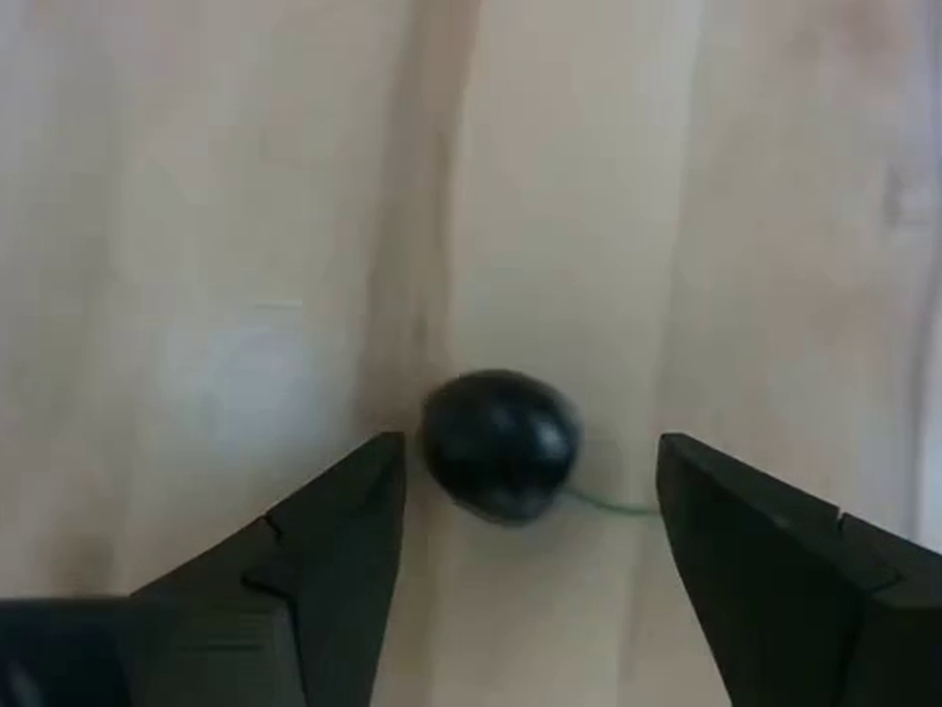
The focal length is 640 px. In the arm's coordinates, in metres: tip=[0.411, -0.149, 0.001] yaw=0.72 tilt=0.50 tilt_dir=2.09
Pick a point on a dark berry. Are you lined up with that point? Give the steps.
Dark berry: pixel (499, 442)
Where the gripper would land: (548, 461)
Offset right in the image ≈ -0.009 m
Offset up in the image ≈ 0.003 m
Image right, in the arm's axes = (cos(yaw), sin(yaw)) = (cos(0.72), sin(0.72)) = (0.752, 0.659)
Image up, in the arm's axes = (-sin(yaw), cos(yaw)) = (-0.659, 0.752)
Move = offset right × image right + offset up × image up = -0.009 × (0.752, 0.659) + 0.003 × (-0.659, 0.752) = (-0.009, -0.004) m
Goal = tip + move = (0.411, -0.149) + (-0.009, -0.004) = (0.402, -0.153) m
Length of the move = √((-0.009)² + (-0.004)²) = 0.010 m
Lined up (within 0.02 m)? 0.010 < 0.02, so yes
